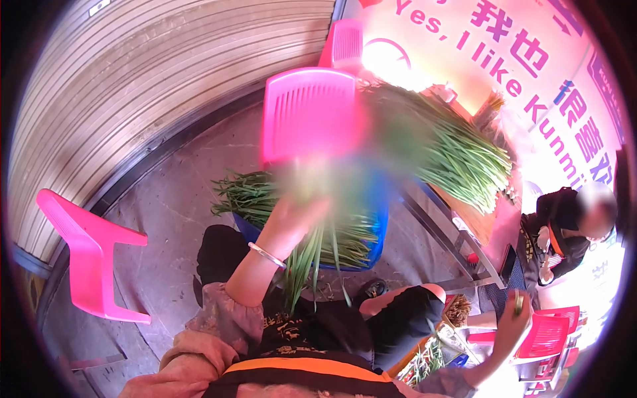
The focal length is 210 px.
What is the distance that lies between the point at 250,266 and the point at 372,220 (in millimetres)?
459

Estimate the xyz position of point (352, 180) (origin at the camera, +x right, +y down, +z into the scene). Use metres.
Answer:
(0.101, -0.048, 0.608)

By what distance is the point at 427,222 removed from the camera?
26.04 inches

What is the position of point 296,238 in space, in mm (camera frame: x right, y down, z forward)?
(-29, 55, 266)

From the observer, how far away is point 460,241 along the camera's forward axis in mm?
641

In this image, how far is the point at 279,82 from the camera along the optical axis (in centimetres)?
45.1

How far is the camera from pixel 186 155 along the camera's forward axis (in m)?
0.95

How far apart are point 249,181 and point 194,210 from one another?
507 millimetres

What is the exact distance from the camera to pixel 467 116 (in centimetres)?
81.9

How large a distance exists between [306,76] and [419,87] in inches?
35.31

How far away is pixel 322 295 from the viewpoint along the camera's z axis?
0.80 m

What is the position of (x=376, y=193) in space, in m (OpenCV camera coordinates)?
(0.176, -0.011, 0.608)

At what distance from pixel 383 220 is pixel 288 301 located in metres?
0.36

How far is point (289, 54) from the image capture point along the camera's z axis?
1.07 meters

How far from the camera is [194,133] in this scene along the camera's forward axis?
97.3cm

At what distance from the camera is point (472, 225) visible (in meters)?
0.48

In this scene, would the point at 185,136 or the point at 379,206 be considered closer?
the point at 379,206

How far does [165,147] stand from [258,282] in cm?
105.7

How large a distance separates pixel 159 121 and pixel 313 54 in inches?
41.21
